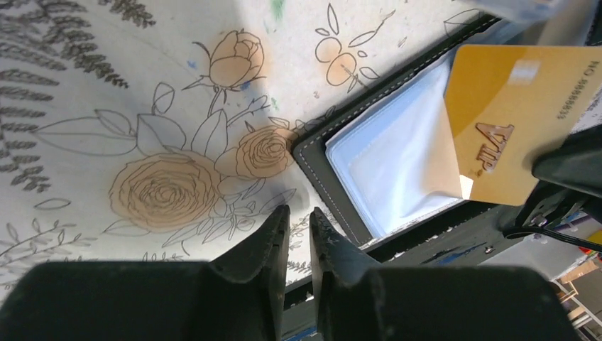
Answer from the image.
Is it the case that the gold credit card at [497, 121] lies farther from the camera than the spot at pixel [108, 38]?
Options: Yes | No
Yes
